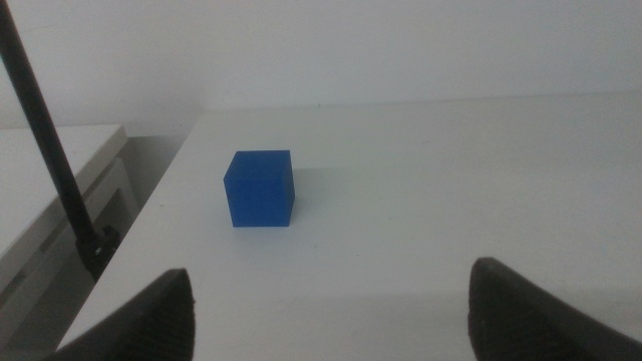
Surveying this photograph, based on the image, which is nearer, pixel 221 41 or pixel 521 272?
pixel 521 272

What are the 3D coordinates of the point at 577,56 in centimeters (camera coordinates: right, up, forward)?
(33.2, 16.1, 59.1)

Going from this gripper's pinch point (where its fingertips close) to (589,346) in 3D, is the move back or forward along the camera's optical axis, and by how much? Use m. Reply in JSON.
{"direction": "back", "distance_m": 0.045}

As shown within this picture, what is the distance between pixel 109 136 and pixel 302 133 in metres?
0.261

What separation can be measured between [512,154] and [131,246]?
383 millimetres

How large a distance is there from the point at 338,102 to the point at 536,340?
0.562 metres

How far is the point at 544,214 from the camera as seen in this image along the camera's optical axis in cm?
38.6

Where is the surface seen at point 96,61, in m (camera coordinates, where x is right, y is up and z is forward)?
(-0.299, 0.160, 0.612)

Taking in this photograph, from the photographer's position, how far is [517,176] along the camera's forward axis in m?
0.442

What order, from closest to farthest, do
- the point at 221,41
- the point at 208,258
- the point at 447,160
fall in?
the point at 208,258 → the point at 447,160 → the point at 221,41

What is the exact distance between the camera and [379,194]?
431mm

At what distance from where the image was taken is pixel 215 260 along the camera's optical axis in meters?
0.363

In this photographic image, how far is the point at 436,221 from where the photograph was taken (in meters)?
0.388

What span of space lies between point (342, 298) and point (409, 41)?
385mm

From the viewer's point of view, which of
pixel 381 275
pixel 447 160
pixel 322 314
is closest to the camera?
pixel 322 314

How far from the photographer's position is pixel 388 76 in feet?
1.998

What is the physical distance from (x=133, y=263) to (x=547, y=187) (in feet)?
1.209

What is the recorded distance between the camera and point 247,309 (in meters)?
0.315

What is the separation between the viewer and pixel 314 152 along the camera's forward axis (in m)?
0.516

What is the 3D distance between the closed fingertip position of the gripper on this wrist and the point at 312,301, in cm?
20.6

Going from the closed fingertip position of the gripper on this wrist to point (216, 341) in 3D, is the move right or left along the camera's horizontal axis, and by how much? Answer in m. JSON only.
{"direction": "left", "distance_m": 0.071}

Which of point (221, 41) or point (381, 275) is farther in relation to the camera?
point (221, 41)

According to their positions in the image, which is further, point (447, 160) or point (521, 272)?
point (447, 160)

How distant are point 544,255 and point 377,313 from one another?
5.46 inches

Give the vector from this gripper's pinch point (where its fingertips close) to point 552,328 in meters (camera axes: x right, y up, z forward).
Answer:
(0.037, 0.005, -0.038)

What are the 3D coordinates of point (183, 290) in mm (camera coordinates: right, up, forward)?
(-33, -27, 111)

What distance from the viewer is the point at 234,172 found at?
37.4 centimetres
